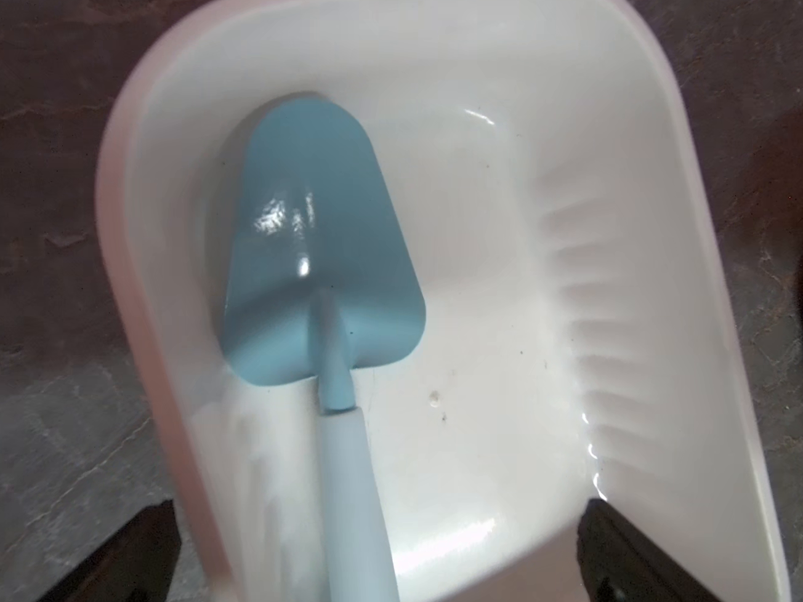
How far are the gripper fingertips from the blue shovel seen at [323, 313]?
Answer: Right now, the blue shovel seen at [323, 313] is 0.064 metres from the gripper tips.
